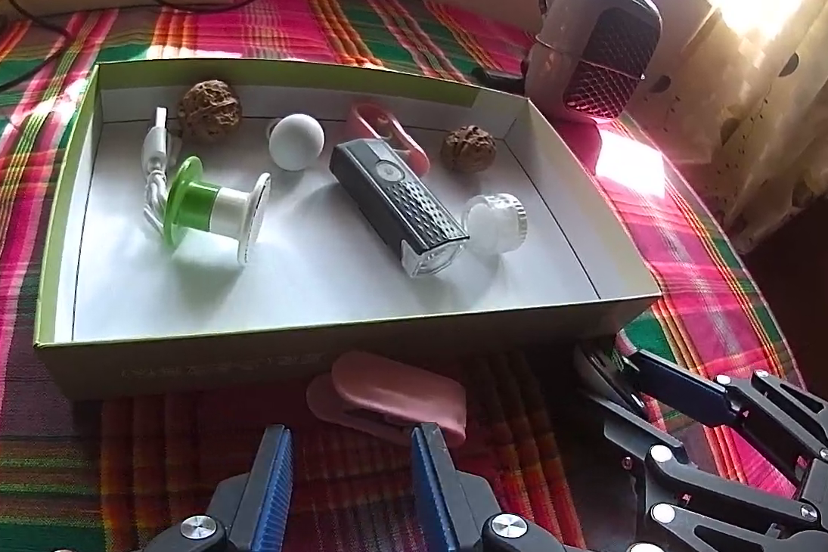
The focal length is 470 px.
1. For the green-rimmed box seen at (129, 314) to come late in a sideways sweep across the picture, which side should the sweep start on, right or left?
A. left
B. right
B. right
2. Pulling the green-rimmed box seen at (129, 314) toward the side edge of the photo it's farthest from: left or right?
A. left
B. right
B. right
